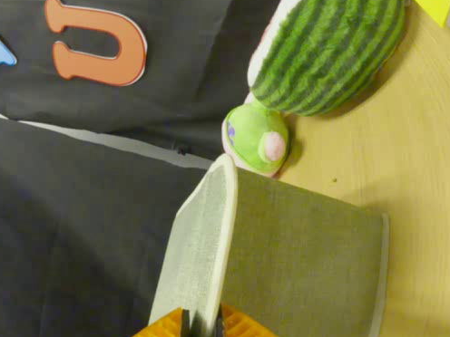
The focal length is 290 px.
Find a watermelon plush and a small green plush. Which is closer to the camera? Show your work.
Watermelon plush: pixel (337, 33), depth ≈ 23.1 cm
Small green plush: pixel (258, 139), depth ≈ 45.8 cm
Depths: 23.1 < 45.8
Closer: watermelon plush
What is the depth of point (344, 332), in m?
0.17
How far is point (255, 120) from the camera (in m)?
0.46
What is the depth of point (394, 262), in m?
0.20
